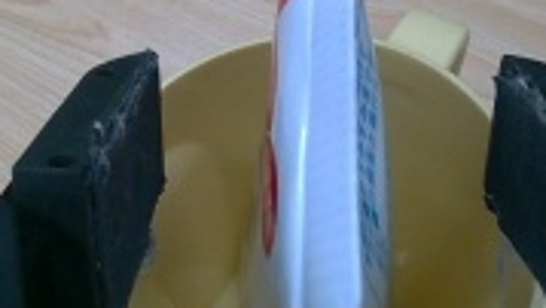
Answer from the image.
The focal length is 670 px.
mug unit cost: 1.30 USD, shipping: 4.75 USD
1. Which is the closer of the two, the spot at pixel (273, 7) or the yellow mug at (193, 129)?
The yellow mug at (193, 129) is closer to the camera.
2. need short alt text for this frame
Open gripper around white item in yellow mug
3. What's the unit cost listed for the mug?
The mug's unit cost is listed as 1.30 USD.
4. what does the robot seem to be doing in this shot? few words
Placing or picking an item at a mug
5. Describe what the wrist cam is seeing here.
Two dark gripper fingers sit on either side of a white item with red and blue markings, which is standing in a yellow mug. The mug has its handle toward the back and rests on a light wood-grain surface.
